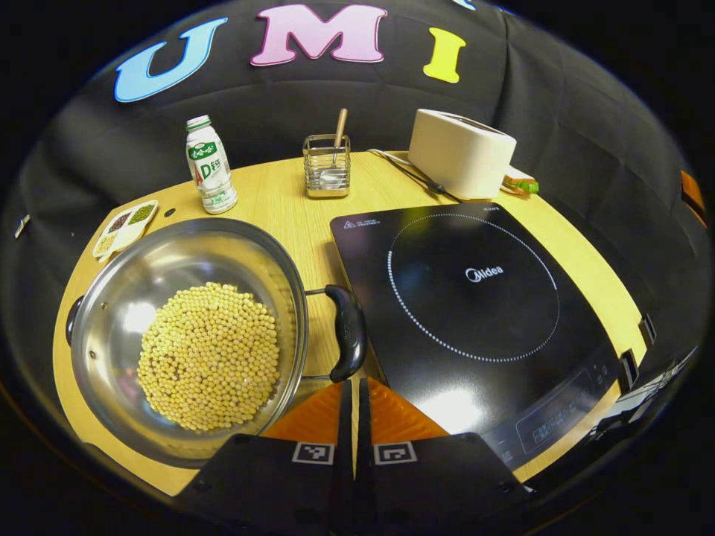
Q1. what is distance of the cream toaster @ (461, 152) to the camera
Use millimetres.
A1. 341 millimetres

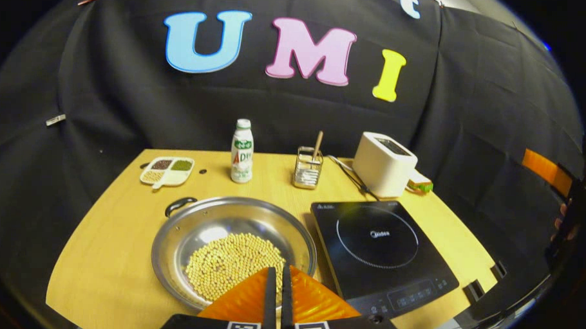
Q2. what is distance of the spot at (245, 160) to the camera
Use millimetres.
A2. 568 millimetres

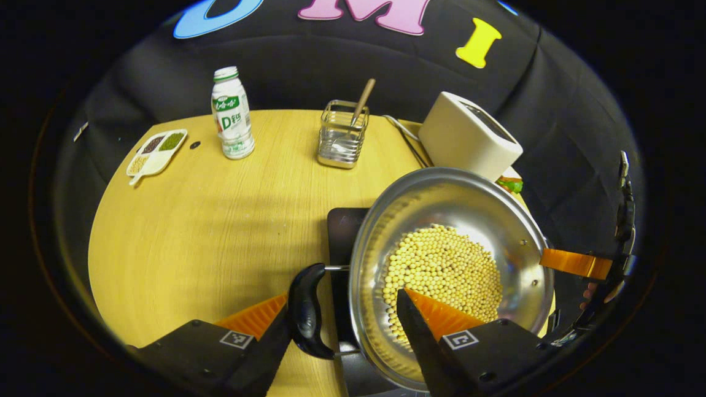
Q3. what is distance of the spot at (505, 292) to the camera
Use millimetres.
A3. 186 millimetres

